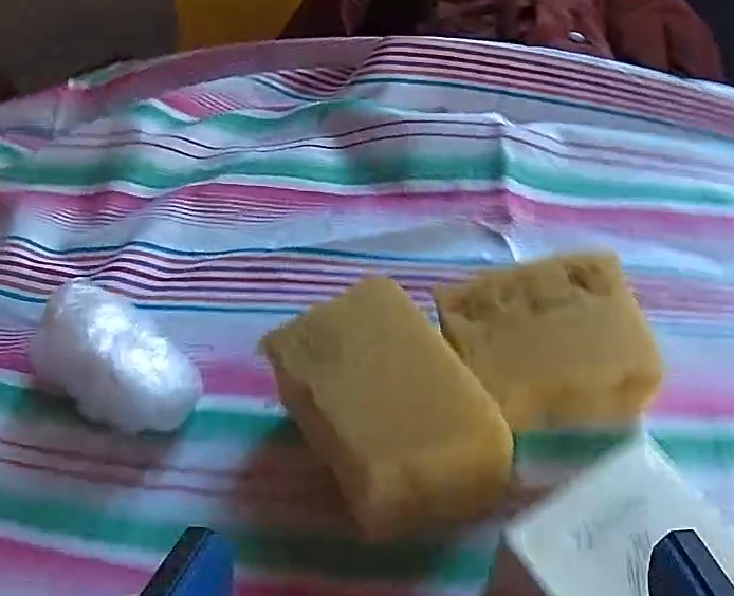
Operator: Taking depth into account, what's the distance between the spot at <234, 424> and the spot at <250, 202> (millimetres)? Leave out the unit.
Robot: 114
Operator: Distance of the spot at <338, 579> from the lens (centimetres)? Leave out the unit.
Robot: 19.1
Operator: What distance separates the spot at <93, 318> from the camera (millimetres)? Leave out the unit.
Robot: 217
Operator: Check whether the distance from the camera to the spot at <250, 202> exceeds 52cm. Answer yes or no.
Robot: no
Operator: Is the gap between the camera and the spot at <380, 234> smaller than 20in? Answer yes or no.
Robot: yes
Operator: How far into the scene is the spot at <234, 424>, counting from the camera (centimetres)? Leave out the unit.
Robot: 22.9
